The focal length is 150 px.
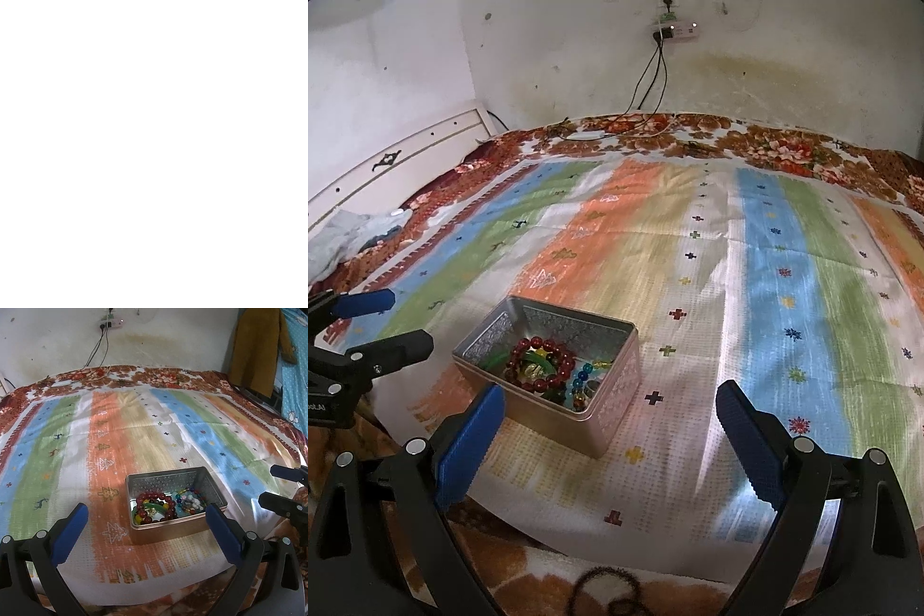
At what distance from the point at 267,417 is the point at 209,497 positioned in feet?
3.17

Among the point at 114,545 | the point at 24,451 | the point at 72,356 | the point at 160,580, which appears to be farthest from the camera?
the point at 72,356

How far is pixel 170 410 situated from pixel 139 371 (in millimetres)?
610

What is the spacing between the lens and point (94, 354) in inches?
31.49

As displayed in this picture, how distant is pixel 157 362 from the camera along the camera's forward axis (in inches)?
39.65

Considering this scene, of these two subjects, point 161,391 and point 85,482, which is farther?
point 161,391

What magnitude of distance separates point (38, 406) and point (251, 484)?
37.73 inches

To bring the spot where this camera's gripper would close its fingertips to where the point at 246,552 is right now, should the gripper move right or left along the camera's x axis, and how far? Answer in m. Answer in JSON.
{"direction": "right", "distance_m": 0.056}

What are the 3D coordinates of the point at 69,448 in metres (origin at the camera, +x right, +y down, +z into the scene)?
(-0.228, -0.038, 0.347)

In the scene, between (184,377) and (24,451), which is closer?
(24,451)

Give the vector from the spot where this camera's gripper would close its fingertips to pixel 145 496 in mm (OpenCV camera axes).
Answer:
(-8, 25, 125)

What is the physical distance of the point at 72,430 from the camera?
1.345 ft

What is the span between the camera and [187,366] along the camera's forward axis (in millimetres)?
1098

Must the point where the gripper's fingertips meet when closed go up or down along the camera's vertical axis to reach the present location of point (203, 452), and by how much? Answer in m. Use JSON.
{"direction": "up", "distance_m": 0.066}

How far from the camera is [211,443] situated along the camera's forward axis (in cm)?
44.3

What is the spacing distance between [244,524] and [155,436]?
333 mm

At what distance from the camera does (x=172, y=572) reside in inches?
6.61

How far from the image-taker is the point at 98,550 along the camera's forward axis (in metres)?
0.18

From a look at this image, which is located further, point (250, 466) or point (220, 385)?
point (220, 385)

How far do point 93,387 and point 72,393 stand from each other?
0.14 metres

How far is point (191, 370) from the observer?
1.12 m

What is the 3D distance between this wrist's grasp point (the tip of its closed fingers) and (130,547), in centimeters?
11.9

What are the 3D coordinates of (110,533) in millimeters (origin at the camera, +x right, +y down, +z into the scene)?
(-68, 116, 208)

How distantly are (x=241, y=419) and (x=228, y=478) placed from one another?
20.00 inches

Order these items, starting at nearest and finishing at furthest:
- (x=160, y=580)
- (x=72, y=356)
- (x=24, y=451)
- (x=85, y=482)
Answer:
(x=160, y=580)
(x=85, y=482)
(x=24, y=451)
(x=72, y=356)

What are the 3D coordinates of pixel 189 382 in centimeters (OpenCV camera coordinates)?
(27.4, -61.3, 97.7)

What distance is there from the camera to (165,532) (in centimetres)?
18.4
